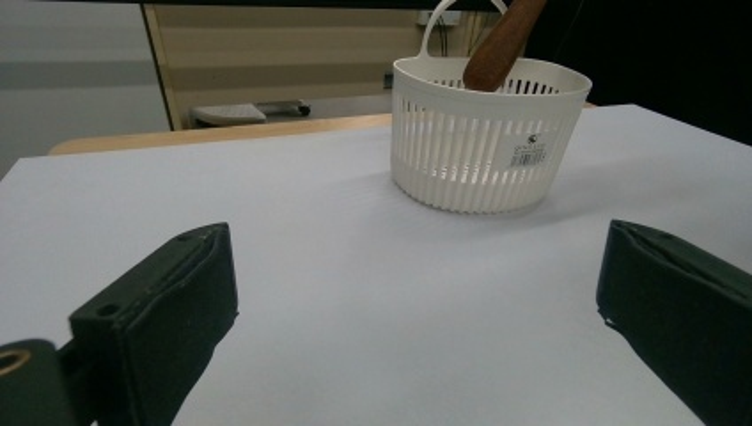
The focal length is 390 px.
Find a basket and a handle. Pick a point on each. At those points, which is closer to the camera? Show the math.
Basket: at (479, 141), depth ~ 27.5 cm
Handle: at (426, 36), depth ~ 32.5 cm
Depths: 27.5 < 32.5
Closer to the camera: basket
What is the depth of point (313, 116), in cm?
217.0
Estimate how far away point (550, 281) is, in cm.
25.4
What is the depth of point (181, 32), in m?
1.200
